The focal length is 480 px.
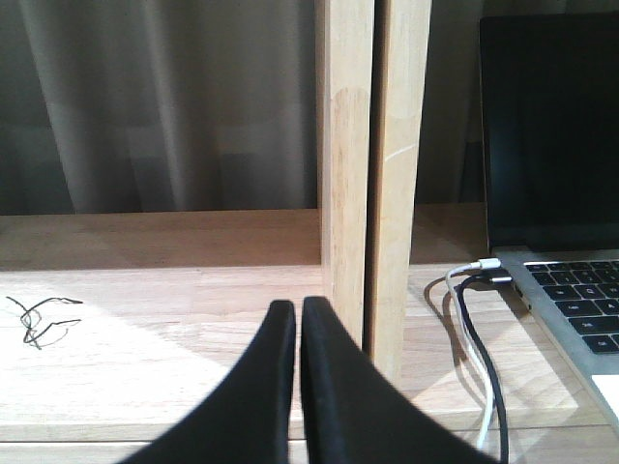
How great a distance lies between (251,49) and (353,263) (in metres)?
0.39

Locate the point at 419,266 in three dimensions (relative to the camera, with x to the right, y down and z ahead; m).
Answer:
(0.112, 0.051, 0.446)

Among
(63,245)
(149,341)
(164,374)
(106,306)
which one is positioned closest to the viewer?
(164,374)

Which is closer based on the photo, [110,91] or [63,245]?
[63,245]

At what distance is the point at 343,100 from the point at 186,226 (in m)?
0.36

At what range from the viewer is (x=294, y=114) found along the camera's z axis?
1.942ft

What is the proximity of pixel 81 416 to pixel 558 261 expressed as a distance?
1.282ft

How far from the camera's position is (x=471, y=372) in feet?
1.07

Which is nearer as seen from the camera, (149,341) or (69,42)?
(149,341)

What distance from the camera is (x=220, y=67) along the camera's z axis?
56.9 centimetres

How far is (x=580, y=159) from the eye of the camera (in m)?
0.45

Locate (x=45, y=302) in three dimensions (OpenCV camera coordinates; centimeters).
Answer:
(-21.4, 7.7, 40.8)

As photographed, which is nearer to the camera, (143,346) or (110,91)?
(143,346)

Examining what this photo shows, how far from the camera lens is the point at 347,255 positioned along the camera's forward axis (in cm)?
24.5

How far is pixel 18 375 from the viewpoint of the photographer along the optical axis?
0.33 m

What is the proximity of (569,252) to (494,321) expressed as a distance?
0.394 ft

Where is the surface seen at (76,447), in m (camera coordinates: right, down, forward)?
(-0.139, 0.148, 0.302)

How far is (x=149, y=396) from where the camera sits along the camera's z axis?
1.023 ft

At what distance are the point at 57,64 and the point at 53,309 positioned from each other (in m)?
0.31

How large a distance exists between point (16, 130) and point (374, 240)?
1.832 feet

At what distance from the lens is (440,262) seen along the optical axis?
0.45 metres

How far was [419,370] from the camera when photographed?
1.079 feet

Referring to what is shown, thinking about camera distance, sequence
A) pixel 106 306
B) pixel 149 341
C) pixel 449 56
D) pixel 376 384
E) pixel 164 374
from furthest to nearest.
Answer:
1. pixel 449 56
2. pixel 106 306
3. pixel 149 341
4. pixel 164 374
5. pixel 376 384
